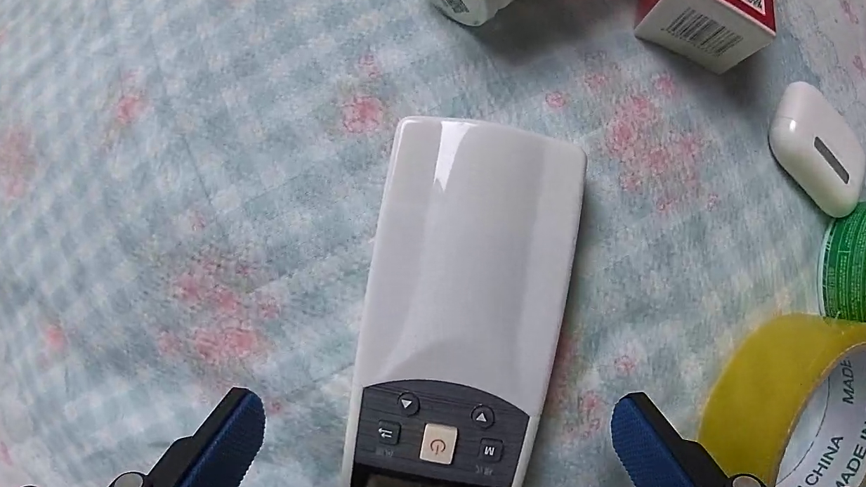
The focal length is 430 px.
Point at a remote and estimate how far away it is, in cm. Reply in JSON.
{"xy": [480, 203], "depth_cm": 11.7}
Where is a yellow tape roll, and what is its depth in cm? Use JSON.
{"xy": [800, 409], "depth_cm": 9.8}
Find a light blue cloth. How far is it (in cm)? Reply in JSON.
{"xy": [149, 98], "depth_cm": 13.1}
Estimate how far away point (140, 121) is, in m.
0.131
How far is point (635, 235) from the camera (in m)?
0.135
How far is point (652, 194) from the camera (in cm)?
13.5
